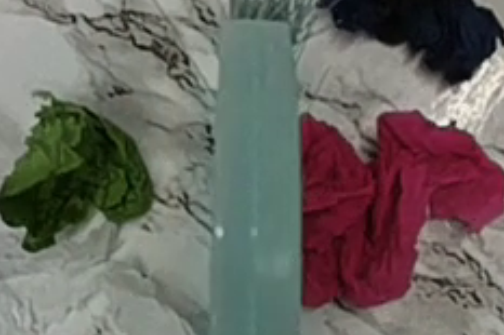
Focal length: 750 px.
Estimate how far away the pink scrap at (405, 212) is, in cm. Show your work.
Actual size: about 5.1 cm
Edge pixels: (405, 113), (405, 292)
Size in pixels = 292 - 113 = 179 px
Depth = focal length * actual size / size in pixels = 750 * 5.1 / 179 = 21.4 cm
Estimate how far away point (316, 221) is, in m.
0.209
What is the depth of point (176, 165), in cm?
23.0
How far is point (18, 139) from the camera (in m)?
0.238
